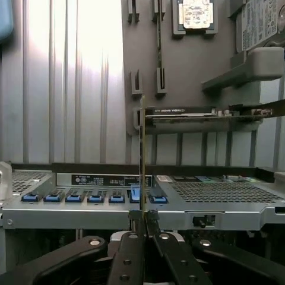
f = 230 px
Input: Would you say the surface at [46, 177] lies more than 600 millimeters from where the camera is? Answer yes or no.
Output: no
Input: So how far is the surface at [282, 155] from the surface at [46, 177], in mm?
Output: Somewhere around 365 millimeters.
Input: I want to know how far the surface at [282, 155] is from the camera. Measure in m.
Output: The surface at [282, 155] sits about 0.389 meters away.
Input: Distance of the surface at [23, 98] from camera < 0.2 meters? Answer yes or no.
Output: no
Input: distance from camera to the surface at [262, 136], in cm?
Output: Close to 38.4 centimeters.
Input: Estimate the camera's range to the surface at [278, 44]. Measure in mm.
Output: Around 267 millimeters.
